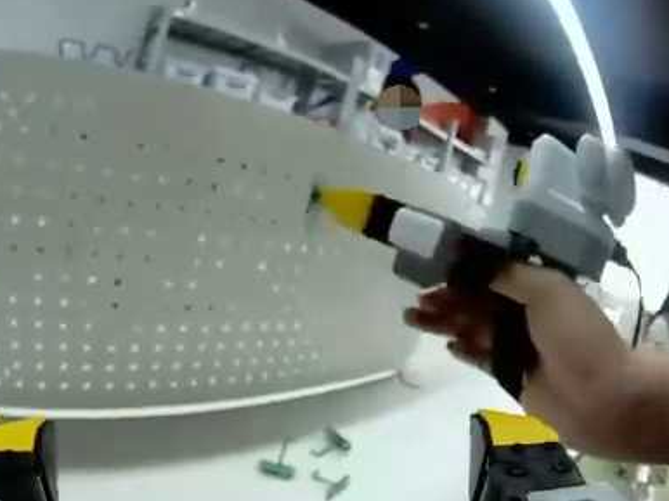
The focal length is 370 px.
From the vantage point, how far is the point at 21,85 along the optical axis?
0.19m

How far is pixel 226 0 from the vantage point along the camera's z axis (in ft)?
7.81

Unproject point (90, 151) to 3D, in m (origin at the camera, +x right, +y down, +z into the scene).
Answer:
(-0.196, -0.083, 0.247)

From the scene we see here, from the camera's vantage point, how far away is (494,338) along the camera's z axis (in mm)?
211

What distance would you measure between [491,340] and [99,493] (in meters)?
0.36

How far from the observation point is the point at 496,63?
329.8 cm

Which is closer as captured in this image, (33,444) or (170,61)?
(33,444)

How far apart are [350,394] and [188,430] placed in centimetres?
28.6

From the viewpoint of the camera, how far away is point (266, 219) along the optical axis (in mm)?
382

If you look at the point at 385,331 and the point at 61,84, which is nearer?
the point at 61,84

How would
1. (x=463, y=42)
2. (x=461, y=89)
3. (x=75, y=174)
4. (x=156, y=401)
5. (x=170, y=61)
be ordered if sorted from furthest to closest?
1. (x=461, y=89)
2. (x=463, y=42)
3. (x=170, y=61)
4. (x=156, y=401)
5. (x=75, y=174)

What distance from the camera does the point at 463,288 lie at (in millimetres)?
197

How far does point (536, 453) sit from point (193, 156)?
325mm

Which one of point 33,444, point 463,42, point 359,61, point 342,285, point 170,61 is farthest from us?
point 463,42

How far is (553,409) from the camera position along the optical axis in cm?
15.4

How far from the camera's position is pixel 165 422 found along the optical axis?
37.4 centimetres

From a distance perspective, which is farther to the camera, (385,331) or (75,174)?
(385,331)

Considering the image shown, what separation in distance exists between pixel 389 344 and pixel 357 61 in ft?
8.77

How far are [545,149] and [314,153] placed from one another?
263mm

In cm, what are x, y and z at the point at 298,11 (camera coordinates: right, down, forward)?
(-21.7, -214.9, 281.7)

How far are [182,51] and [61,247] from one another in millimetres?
2592

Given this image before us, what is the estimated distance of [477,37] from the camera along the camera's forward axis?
9.598 feet

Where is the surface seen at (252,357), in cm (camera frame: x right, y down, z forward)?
(-10.0, 13.6, 44.2)
